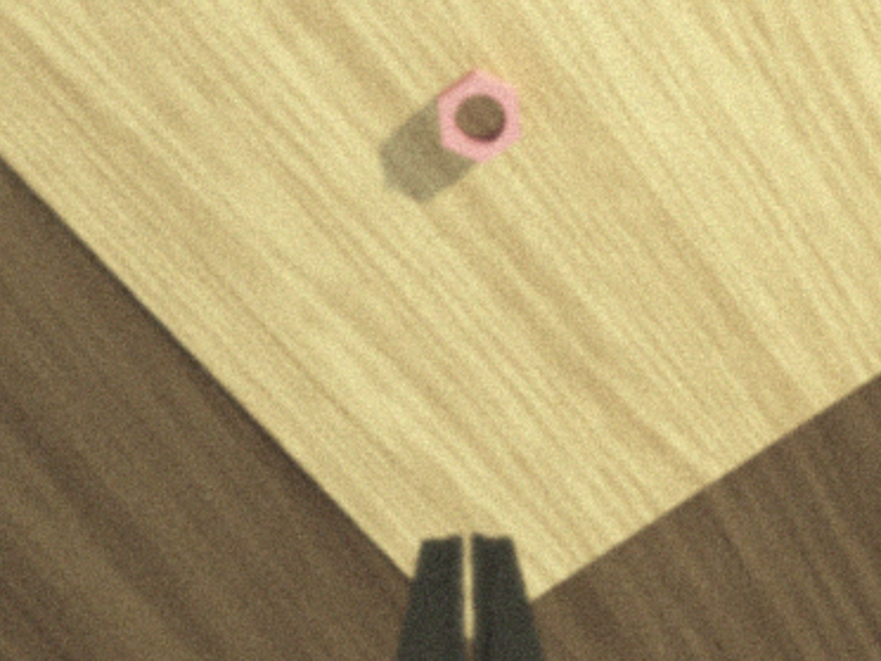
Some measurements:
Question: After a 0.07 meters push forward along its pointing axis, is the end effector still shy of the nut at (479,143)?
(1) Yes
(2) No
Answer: 1

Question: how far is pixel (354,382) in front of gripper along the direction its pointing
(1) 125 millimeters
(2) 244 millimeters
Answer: 1

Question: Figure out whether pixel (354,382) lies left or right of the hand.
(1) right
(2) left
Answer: 2

